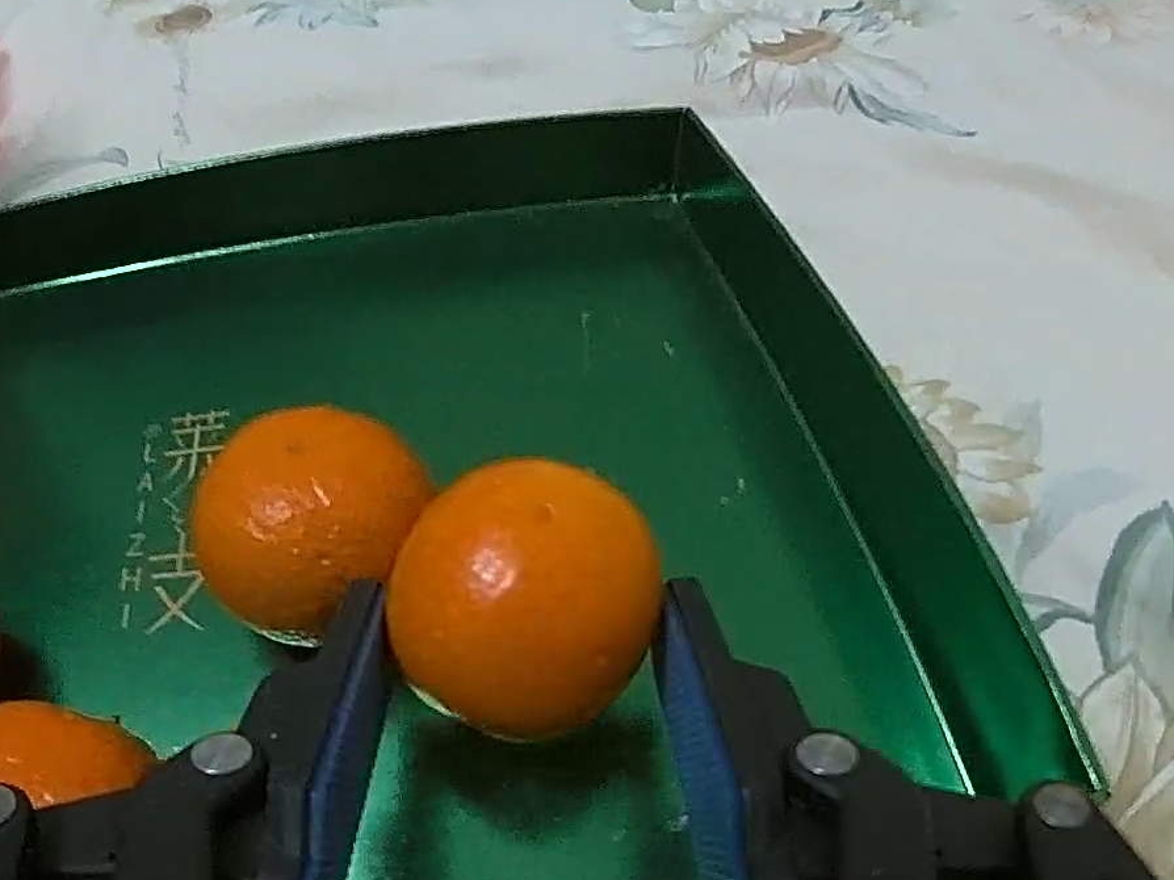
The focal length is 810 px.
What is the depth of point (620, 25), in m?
0.34
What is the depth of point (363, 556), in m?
0.12
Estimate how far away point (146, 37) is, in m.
0.38
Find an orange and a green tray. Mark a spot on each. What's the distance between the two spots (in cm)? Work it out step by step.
Orange: at (527, 585), depth ≈ 10.0 cm
Green tray: at (592, 294), depth ≈ 22.2 cm
Offset across the image ≈ 5.4 cm
Depth offset = 22.2 − 10.0 = 12.2 cm
Distance = √(offset across the image² + depth offset²) = √(5.4² + 12.2²) = 13.3 cm
